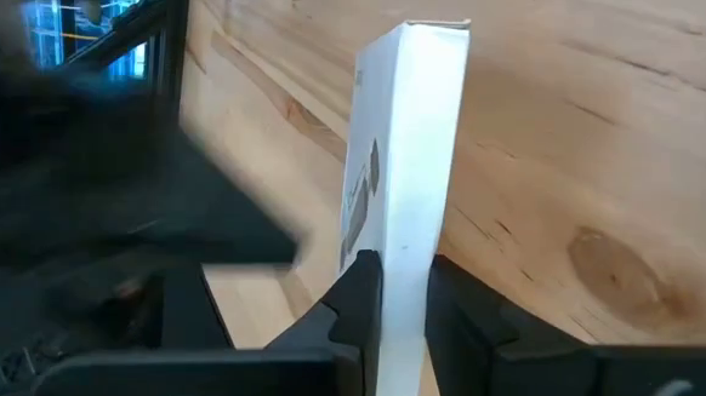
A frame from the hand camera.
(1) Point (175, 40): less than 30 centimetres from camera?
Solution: no
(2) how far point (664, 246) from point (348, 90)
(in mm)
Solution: 142
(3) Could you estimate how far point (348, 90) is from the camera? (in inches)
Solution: 7.5
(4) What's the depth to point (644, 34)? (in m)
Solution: 0.093
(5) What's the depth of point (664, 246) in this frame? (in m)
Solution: 0.092
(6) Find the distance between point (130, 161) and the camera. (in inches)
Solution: 5.3
